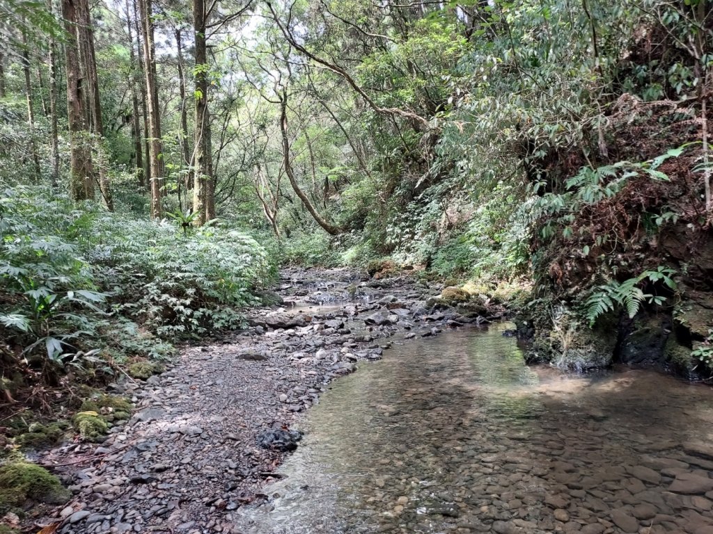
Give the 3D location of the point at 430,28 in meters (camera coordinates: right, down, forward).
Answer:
(2.73, -8.81, 14.97)

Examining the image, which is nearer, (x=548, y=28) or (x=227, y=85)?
(x=548, y=28)

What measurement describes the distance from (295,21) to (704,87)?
19.3 metres

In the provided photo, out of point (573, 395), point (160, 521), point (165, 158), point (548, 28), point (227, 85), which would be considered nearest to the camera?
point (160, 521)

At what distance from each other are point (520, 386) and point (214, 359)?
443cm

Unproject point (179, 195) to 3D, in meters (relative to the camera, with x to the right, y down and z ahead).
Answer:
(-10.94, -4.45, 25.08)

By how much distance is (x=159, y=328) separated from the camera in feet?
21.7

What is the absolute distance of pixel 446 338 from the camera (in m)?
7.80

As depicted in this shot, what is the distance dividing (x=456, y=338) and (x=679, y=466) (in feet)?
15.1

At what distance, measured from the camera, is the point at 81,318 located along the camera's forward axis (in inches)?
186

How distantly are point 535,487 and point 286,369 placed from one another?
383 centimetres

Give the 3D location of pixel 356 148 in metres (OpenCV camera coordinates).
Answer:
(0.02, -6.80, 23.27)

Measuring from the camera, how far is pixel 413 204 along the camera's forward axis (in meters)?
17.3

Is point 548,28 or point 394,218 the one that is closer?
point 548,28

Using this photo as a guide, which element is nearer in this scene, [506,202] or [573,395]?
[573,395]

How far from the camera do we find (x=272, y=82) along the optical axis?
849 inches

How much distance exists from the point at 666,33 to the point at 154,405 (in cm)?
807

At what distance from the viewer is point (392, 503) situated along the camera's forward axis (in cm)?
305

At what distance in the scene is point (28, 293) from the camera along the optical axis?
392 centimetres

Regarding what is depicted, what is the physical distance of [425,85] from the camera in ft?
51.8

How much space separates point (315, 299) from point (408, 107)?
7606 mm

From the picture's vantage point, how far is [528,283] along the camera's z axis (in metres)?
9.64

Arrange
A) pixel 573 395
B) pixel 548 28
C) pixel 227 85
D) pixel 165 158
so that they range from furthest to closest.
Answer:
1. pixel 165 158
2. pixel 227 85
3. pixel 548 28
4. pixel 573 395
